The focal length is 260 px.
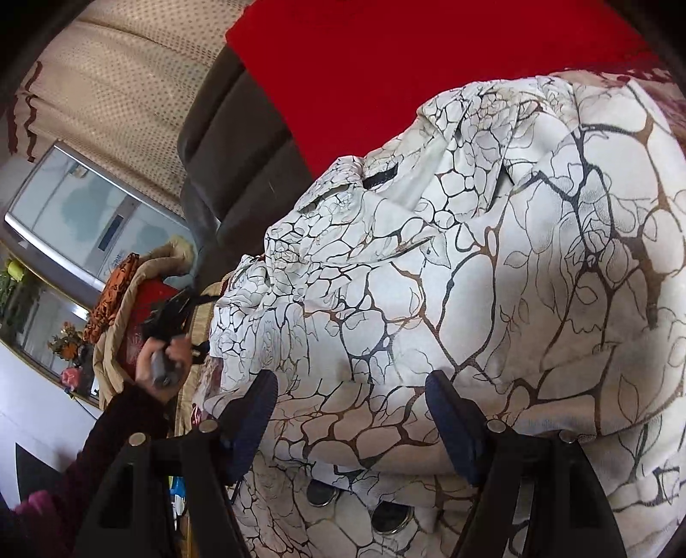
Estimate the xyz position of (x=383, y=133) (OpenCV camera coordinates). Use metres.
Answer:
(0.049, -0.226, 0.301)

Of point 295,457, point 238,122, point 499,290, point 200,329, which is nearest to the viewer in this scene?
point 499,290

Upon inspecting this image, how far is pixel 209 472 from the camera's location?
0.171ft

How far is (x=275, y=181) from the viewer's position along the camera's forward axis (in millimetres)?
503

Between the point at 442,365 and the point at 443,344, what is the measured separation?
0.43 inches

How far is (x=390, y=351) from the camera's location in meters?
0.147

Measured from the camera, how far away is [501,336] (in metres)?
0.108

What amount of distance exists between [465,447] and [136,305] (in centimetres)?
86.3

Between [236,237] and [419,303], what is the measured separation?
0.616m

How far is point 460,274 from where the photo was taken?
12.7cm

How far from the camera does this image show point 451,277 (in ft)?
0.430

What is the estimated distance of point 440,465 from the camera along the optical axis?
3.35 inches

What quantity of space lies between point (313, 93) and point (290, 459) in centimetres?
45.2

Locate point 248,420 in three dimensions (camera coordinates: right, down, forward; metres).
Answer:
(-0.034, 0.041, 0.080)

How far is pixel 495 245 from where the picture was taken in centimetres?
11.3

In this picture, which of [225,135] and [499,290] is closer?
[499,290]

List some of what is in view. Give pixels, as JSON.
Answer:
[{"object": "window", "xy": [86, 223]}, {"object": "red cloth", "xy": [386, 73]}, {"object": "beige dotted curtain", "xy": [120, 95]}]

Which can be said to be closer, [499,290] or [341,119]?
[499,290]
